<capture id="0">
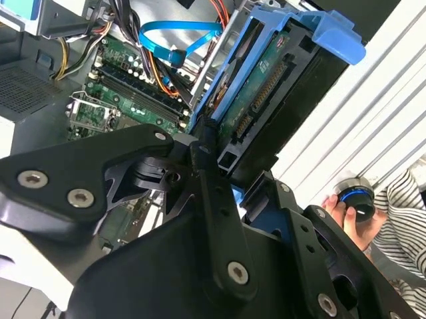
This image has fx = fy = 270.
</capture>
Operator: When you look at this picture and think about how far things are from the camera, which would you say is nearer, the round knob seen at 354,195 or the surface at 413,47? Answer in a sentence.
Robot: Pretty sure it's the surface at 413,47.
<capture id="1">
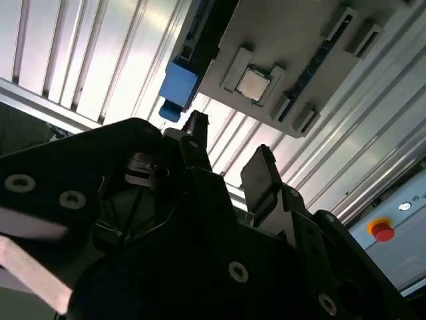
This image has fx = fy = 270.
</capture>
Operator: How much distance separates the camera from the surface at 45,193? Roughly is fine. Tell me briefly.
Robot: Estimated at 6 centimeters.
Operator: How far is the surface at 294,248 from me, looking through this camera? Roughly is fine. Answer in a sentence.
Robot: It's 8 centimeters away.
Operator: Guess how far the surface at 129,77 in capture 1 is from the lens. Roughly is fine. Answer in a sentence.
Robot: Its depth is about 35 centimeters.
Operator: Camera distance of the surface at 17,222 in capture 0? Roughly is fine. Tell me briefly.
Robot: Roughly 6 centimeters from the viewpoint.
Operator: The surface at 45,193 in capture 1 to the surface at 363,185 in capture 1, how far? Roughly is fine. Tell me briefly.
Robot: Straight line: 46 centimeters.
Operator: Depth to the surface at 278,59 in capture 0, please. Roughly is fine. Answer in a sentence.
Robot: Its depth is about 11 centimeters.
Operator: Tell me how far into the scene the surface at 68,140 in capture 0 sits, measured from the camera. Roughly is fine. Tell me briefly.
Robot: Close to 47 centimeters.
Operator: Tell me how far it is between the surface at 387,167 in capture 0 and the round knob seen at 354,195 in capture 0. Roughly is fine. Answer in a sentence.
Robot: The distance is about 8 centimeters.
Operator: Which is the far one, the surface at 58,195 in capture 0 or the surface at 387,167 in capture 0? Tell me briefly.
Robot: the surface at 387,167 in capture 0
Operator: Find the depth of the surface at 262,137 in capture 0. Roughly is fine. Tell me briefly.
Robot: 12 centimeters or so.
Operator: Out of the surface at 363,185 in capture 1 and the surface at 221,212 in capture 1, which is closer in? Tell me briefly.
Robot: Closer: the surface at 221,212 in capture 1
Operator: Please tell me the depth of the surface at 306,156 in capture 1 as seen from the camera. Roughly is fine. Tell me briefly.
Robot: Somewhere near 40 centimeters.
